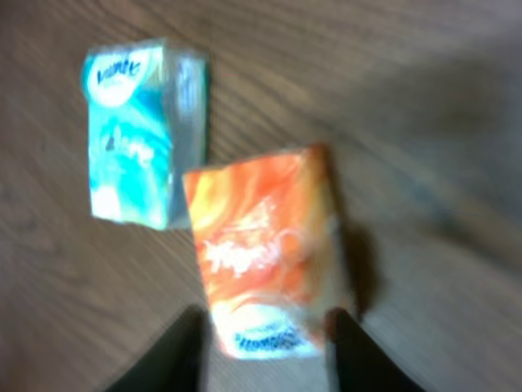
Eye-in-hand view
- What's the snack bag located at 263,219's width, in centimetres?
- 5.3 cm
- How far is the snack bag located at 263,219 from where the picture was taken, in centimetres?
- 12.1 cm
